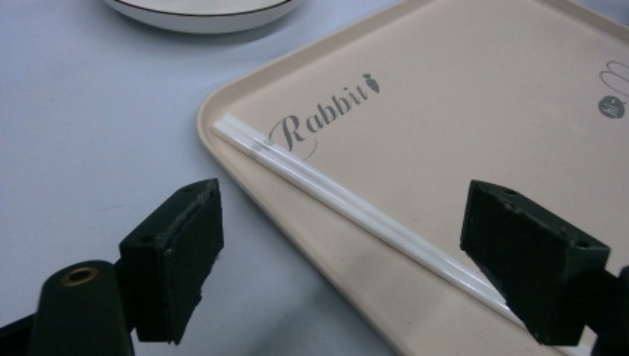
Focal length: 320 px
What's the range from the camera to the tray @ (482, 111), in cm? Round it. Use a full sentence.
The distance from the camera to the tray @ (482, 111) is 23 centimetres.
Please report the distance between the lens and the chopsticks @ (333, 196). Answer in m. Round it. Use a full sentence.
The camera sees the chopsticks @ (333, 196) at a depth of 0.18 metres.
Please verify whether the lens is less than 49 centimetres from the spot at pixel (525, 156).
Yes
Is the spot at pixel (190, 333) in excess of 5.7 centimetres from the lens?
Yes
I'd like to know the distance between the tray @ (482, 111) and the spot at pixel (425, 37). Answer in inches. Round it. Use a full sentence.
Measured in 3D, the distance from the tray @ (482, 111) to the spot at pixel (425, 37) is 4 inches.
